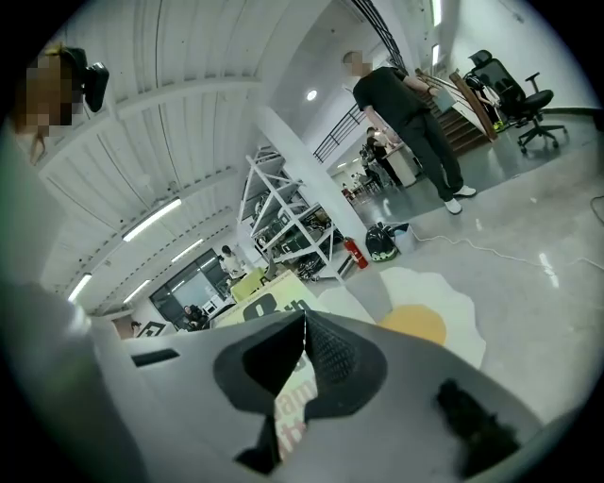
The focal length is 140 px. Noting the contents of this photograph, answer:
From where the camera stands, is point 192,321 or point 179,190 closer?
point 179,190

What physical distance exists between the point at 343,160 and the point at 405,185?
20.589 feet

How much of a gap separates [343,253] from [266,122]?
2356mm

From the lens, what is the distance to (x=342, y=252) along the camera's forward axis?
7.601 feet

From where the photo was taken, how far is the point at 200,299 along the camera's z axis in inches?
183.78

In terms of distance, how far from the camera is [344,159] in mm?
7588

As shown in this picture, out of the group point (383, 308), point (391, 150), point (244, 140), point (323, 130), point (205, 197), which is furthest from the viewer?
point (323, 130)

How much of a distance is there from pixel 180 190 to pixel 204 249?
10.754 feet

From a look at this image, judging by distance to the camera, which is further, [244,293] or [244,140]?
[244,293]

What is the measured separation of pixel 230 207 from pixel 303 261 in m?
3.709

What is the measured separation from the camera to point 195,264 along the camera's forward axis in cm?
486.8

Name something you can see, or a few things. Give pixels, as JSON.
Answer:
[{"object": "book", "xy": [271, 311]}]

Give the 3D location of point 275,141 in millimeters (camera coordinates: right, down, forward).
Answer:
(-420, -1429, 1793)

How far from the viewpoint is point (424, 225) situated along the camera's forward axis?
1.269 meters

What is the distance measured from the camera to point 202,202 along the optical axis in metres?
3.225

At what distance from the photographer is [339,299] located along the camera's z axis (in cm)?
82.3

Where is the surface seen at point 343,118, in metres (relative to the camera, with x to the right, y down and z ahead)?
(2.049, -6.340, 5.885)

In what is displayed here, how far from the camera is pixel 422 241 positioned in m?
1.348
